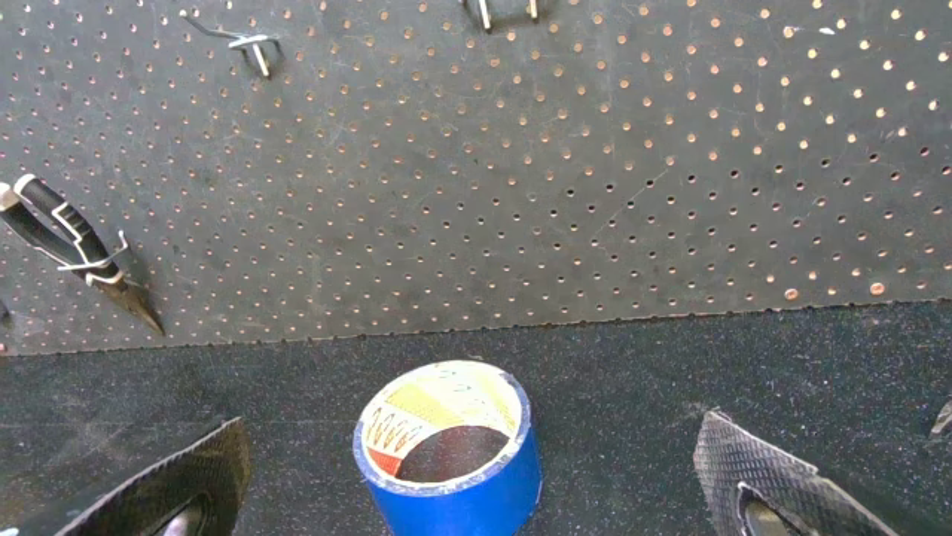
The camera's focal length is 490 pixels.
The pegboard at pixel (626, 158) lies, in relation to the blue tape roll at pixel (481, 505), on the right side of it in the image.
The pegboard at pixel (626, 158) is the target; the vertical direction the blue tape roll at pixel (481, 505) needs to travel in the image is up.
